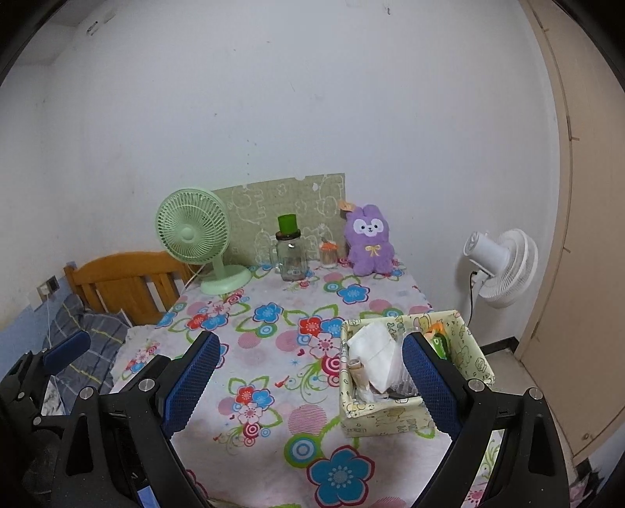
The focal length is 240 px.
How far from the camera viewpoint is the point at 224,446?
265mm

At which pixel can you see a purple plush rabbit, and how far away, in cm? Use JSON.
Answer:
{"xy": [369, 240], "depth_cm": 67.1}

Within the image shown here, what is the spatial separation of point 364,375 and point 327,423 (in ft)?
0.327

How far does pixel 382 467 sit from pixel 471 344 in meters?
0.206

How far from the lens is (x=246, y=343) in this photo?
0.478 m

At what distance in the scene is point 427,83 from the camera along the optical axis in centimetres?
54.9

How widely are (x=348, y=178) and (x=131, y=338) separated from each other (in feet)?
3.058

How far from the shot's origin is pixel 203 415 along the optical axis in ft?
1.031

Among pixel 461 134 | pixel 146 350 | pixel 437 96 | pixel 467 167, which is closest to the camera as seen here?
pixel 146 350

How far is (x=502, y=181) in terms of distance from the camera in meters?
0.670

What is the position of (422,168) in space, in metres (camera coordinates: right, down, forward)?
(0.369, -0.329, 0.685)

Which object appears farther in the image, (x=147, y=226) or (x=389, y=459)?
(x=147, y=226)

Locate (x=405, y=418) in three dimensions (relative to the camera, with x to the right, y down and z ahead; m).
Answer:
(0.114, 0.181, 0.232)

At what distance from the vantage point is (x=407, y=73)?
54.0 centimetres

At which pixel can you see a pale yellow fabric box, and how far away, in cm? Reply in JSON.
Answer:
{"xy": [384, 421], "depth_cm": 23.6}

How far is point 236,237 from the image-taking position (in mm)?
803

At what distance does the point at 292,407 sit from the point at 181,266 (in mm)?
694

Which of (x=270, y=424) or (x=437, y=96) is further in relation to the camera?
(x=437, y=96)

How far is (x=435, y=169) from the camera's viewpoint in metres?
0.683
